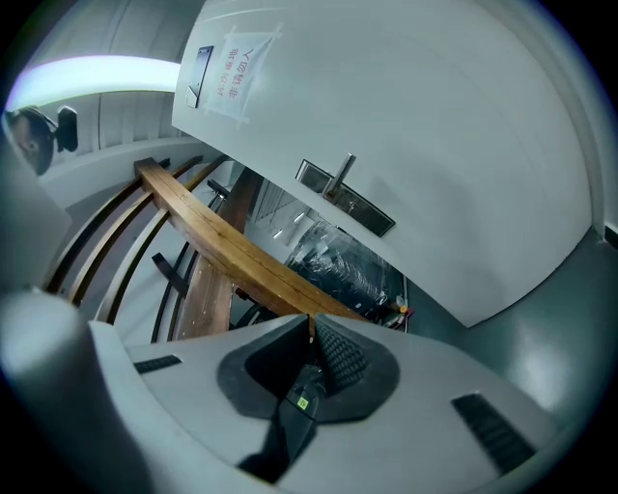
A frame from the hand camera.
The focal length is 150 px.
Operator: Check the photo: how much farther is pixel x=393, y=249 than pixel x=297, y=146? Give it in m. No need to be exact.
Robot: From the camera, pixel x=393, y=249 is more distant than pixel x=297, y=146 by 0.07 metres.
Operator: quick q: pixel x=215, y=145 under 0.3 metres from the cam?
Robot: no
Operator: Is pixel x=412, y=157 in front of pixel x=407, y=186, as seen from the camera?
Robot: yes
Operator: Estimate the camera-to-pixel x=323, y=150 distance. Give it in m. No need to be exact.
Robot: From the lens, pixel x=323, y=150 is about 0.38 metres away.
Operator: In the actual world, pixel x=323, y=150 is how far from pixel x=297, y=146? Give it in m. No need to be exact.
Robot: The segment joining pixel x=323, y=150 and pixel x=297, y=146 has a length of 0.09 metres.
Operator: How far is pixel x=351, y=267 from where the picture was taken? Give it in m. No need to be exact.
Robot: The estimated depth of pixel x=351, y=267 from the camera is 1.13 metres.
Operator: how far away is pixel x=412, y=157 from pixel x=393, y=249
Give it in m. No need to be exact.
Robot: The segment joining pixel x=393, y=249 and pixel x=412, y=157 has a length of 0.29 metres.
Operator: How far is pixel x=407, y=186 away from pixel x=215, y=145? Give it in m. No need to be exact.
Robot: Measured point to point, pixel x=407, y=186 and pixel x=215, y=145 are 0.74 metres apart.
